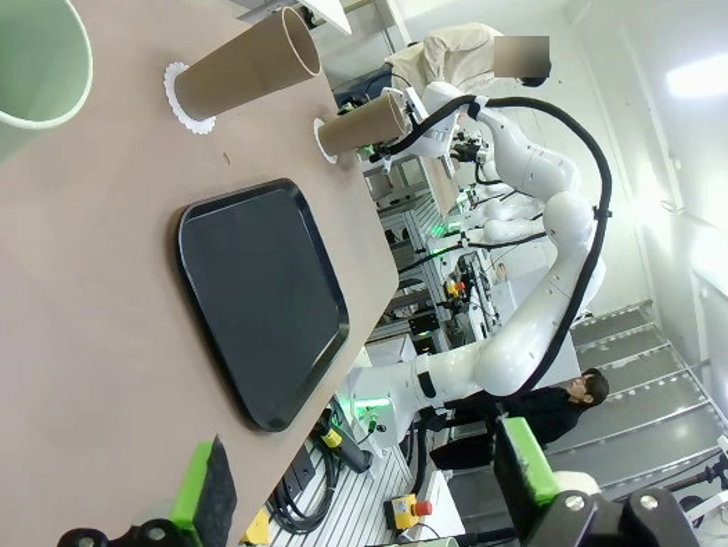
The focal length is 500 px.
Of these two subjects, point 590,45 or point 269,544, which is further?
point 590,45

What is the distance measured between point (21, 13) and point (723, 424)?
4564mm

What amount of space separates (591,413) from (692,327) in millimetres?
1283

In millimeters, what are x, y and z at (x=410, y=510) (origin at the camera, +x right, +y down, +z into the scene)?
(104, 543, 1062)

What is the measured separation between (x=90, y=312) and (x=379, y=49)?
13.679 ft

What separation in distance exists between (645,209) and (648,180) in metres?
0.412

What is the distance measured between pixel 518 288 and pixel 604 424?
2111mm

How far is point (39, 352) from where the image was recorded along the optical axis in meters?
0.293

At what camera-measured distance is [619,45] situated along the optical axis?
12.366 feet

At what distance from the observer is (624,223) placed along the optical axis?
4.815 meters

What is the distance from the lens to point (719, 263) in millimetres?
3283

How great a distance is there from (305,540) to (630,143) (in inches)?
189.26

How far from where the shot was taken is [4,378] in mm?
260

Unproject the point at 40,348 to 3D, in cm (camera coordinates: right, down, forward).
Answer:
(-22.3, 5.3, 29.4)

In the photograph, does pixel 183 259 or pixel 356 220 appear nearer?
pixel 183 259

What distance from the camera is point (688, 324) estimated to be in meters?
4.087

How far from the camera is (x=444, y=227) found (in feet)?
9.853

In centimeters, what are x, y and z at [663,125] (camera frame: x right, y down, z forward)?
(251.2, -122.2, 355.7)

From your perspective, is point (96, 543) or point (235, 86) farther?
point (235, 86)

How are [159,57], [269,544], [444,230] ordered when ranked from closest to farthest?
[159,57] → [269,544] → [444,230]

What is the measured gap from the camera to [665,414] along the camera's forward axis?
362.5cm

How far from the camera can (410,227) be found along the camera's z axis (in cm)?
253.1

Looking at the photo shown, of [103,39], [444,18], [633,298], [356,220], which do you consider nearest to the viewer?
[103,39]
